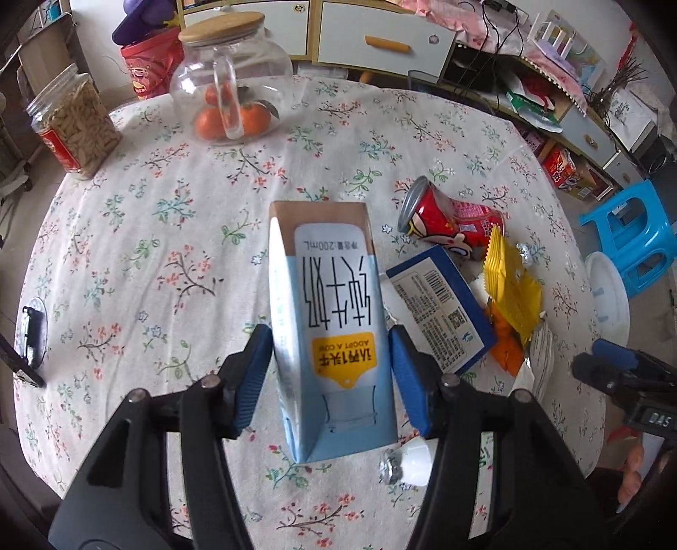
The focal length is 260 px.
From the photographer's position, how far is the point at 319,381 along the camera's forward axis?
0.314 ft

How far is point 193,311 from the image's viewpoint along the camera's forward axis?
0.550ft

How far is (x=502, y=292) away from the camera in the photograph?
0.428 ft

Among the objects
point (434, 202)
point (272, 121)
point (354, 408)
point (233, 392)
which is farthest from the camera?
point (272, 121)

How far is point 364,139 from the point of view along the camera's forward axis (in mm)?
258

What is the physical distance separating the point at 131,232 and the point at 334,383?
218 millimetres

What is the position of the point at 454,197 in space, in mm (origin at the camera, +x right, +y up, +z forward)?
(129, 70, 240)

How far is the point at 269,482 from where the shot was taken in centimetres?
12.5

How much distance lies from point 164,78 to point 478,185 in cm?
96.0

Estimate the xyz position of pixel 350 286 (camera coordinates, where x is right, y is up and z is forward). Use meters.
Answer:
(0.010, -0.009, 0.112)

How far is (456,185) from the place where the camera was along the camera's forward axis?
247 millimetres

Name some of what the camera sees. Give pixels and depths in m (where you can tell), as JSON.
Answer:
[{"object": "round tabletop", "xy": [126, 236], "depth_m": 0.185}, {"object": "blue plastic stool", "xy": [626, 236]}]

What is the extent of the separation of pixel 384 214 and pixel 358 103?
0.176 metres

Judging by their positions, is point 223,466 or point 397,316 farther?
point 397,316

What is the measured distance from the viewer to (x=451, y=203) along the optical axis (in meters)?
0.200

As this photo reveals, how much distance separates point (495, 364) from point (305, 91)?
1.204ft

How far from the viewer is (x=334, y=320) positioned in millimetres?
105

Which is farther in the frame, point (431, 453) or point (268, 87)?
point (268, 87)
